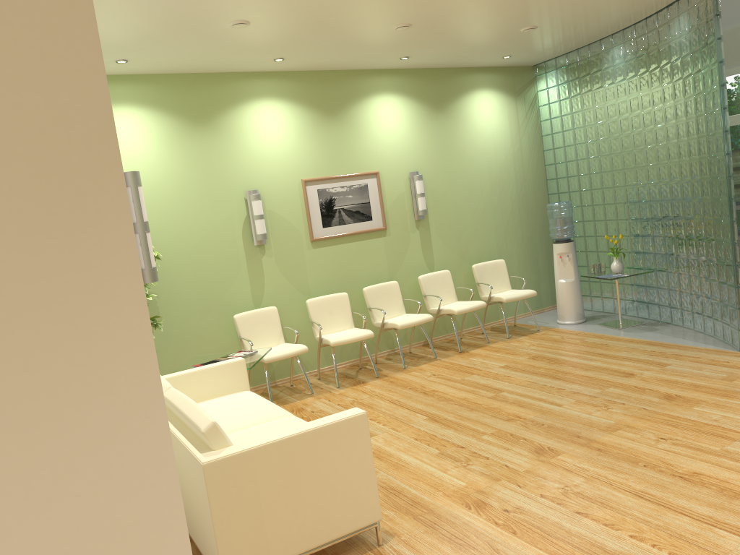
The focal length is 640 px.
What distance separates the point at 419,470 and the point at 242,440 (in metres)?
1.23

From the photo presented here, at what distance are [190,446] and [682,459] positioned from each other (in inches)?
114

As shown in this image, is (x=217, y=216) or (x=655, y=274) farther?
(x=655, y=274)

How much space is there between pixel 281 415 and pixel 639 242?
518cm

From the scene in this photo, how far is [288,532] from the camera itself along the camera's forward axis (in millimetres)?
3128

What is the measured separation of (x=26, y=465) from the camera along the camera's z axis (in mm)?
2184

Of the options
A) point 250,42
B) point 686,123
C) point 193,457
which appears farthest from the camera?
point 686,123

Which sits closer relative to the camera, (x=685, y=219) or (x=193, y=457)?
(x=193, y=457)

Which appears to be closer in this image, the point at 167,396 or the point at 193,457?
the point at 193,457

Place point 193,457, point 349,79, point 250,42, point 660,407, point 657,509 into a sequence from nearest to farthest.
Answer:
1. point 193,457
2. point 657,509
3. point 660,407
4. point 250,42
5. point 349,79

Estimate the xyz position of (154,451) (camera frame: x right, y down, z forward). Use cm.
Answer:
(-80, 65, 239)

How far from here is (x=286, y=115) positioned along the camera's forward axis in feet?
22.8

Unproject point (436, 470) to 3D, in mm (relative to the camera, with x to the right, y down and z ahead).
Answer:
(439, 1278, 4252)

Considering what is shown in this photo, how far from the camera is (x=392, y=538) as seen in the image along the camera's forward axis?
3468 mm

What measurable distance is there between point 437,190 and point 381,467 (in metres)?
4.35

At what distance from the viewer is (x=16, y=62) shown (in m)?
2.13

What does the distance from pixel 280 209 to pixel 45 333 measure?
191 inches

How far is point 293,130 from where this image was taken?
23.0ft

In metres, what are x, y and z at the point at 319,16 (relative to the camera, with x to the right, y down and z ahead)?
(-0.41, -2.11, 5.17)

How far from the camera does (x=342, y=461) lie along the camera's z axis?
3.26m

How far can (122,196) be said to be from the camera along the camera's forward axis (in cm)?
231

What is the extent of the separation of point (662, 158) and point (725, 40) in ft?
11.0

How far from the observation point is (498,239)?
848 cm
